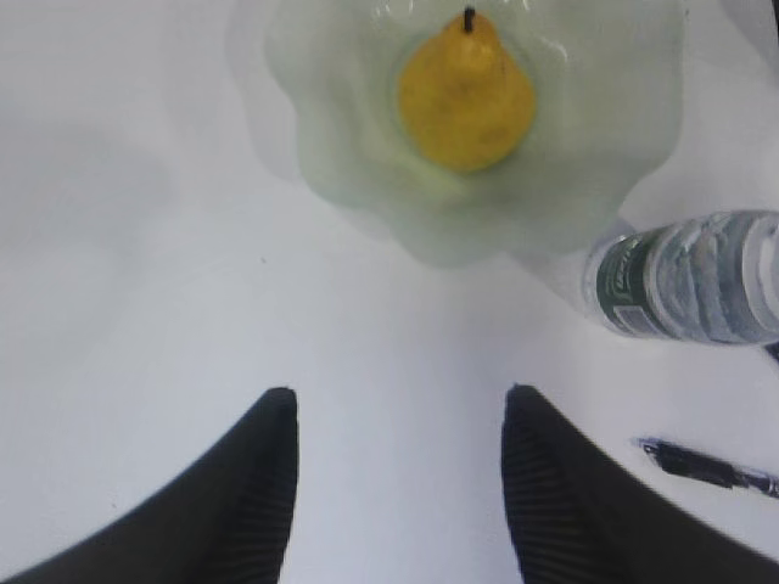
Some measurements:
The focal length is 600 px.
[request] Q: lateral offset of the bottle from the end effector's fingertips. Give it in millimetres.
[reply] right by 120
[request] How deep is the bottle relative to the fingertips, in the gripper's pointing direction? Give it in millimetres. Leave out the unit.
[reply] 122
